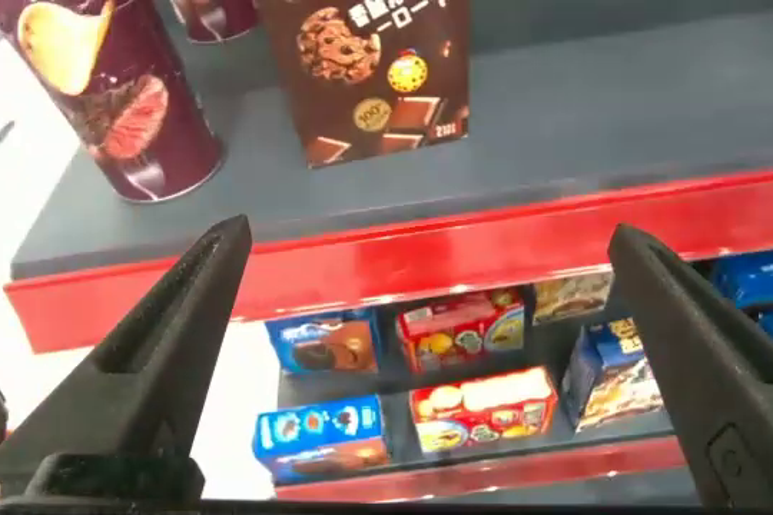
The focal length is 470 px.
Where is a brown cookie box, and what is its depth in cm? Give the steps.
Pixel: (342, 40)
Opposite edges: (285, 83), (467, 83)
Apparent size = 467 − 285 = 182 px
True size ≈ 8.4 cm
Distance = focal length × true size ÷ apparent size = 470 × 8.4 ÷ 182 = 21.7 cm
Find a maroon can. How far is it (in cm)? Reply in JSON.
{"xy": [95, 45], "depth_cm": 18.8}
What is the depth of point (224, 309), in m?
0.108
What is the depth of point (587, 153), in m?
0.222
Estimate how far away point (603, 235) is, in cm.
21.8
